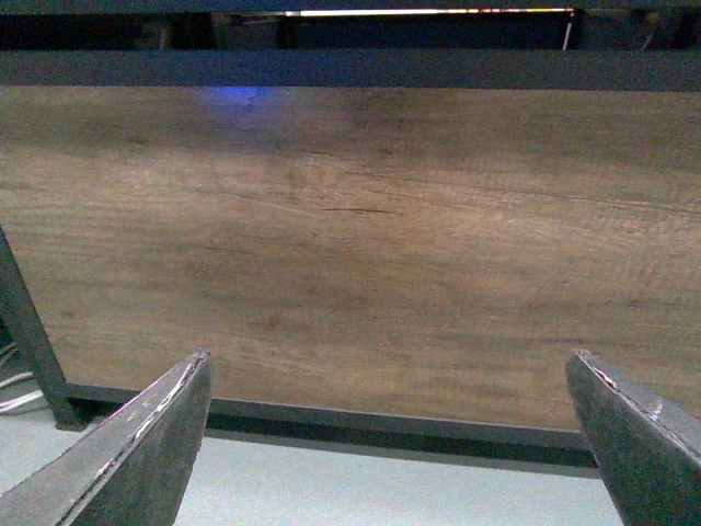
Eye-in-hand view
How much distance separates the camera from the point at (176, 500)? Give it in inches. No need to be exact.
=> About 3 in from the camera.
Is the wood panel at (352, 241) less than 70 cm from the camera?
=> Yep.
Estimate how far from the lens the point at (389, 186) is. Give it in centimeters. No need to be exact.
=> Maybe 44 cm.
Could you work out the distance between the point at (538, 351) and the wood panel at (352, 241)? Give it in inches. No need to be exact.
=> It's about 10 in.
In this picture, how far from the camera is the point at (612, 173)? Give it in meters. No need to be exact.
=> Approximately 0.40 m.
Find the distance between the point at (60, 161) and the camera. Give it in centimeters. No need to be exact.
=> Maybe 47 cm.
